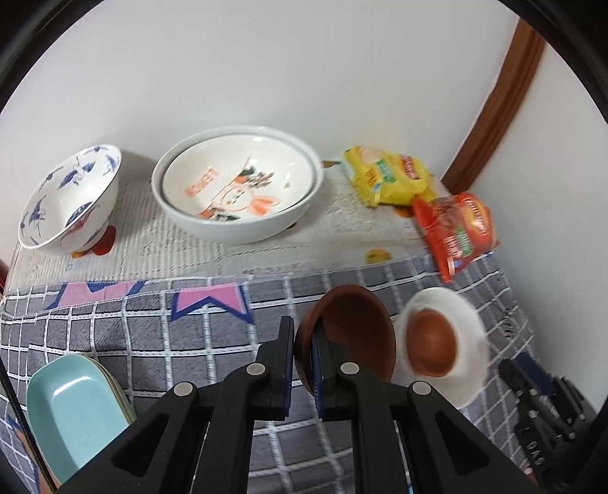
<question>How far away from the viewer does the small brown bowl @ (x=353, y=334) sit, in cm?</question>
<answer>14.0cm.</answer>
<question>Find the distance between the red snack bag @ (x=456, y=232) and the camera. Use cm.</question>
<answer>26.5cm.</answer>
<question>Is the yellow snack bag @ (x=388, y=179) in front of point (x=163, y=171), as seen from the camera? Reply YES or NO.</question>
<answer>NO.</answer>
